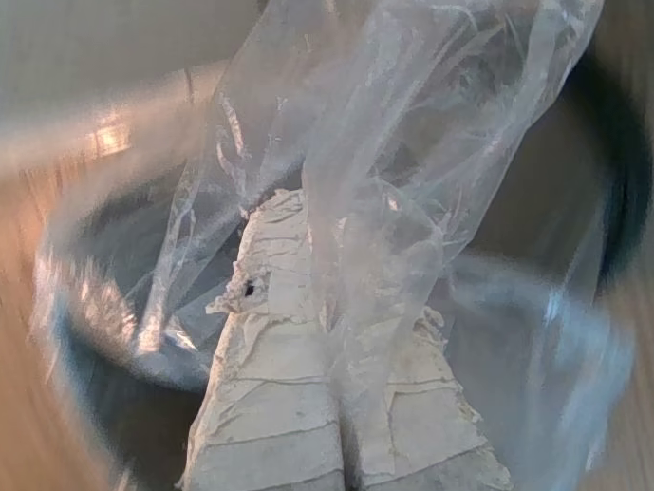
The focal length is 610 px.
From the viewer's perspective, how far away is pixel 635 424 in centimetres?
47.4

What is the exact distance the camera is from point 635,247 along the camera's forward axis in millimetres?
437

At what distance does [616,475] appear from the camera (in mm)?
495

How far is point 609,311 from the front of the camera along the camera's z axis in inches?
17.98

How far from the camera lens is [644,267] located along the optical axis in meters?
0.438

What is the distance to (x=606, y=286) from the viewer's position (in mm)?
454

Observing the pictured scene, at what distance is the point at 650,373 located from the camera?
45.8 cm

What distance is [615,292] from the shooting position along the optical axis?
0.452 meters
